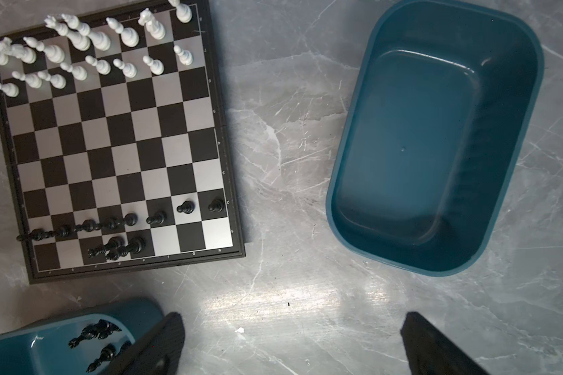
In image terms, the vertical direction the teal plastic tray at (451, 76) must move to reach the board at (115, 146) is down.
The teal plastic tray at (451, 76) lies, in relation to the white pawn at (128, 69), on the right side of it in the image.
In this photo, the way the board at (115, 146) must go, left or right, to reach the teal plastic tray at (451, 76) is right.
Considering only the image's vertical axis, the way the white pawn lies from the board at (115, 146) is up.
